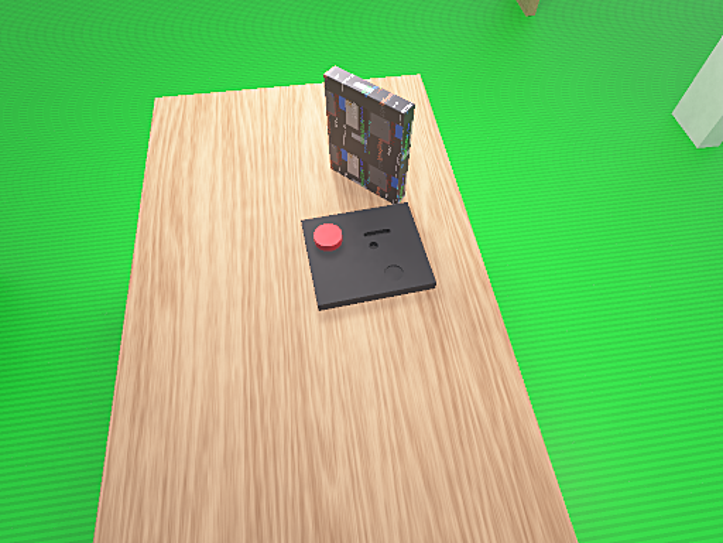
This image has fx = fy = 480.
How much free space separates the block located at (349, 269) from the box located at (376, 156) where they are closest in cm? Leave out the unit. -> 1.0
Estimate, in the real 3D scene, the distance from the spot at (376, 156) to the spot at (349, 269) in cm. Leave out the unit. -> 22.8
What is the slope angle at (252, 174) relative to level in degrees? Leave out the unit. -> 0
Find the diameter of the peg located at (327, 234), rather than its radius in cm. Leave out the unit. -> 5.4
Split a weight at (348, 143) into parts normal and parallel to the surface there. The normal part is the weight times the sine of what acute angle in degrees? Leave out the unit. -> 0
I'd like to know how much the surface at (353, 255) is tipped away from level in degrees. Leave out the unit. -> 0
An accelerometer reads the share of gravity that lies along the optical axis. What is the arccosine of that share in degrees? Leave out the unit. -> 33
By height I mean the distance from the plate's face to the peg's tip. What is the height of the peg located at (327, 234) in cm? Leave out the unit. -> 1.6
